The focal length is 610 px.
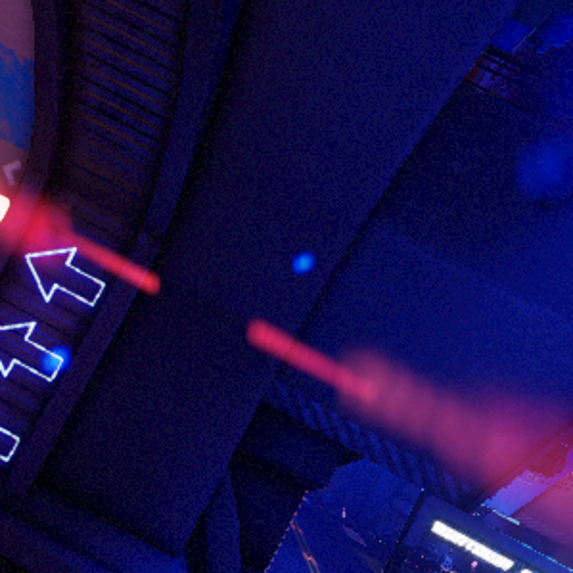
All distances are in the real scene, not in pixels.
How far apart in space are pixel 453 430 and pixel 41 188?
862 centimetres

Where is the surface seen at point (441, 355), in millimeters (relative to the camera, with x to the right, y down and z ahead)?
(2613, 1217, 11173)

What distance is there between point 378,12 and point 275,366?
5401mm

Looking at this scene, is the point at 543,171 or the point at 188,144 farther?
the point at 543,171

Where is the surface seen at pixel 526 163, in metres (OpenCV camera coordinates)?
(3.70, -1.93, 10.49)

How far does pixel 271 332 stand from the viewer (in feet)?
32.8

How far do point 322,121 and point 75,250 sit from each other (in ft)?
14.7

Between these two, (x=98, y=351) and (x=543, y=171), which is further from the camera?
(x=543, y=171)

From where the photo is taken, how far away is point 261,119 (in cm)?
841

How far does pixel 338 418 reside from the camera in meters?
12.7

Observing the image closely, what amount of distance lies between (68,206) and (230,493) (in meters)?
5.95

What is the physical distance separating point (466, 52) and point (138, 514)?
25.7 feet

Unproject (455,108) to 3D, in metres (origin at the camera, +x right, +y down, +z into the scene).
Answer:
(2.62, -2.85, 10.48)

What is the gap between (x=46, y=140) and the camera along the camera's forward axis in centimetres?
907

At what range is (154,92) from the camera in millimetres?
8230

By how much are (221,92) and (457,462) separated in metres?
8.44

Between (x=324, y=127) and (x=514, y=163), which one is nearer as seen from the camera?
(x=324, y=127)

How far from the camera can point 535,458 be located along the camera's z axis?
11837mm

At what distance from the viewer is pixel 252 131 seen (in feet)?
28.1

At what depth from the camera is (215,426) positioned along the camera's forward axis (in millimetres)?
9744

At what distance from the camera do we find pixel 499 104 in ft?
34.6

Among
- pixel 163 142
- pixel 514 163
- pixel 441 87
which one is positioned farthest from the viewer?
pixel 514 163

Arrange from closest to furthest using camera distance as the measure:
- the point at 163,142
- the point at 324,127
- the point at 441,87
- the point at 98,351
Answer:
1. the point at 441,87
2. the point at 324,127
3. the point at 163,142
4. the point at 98,351
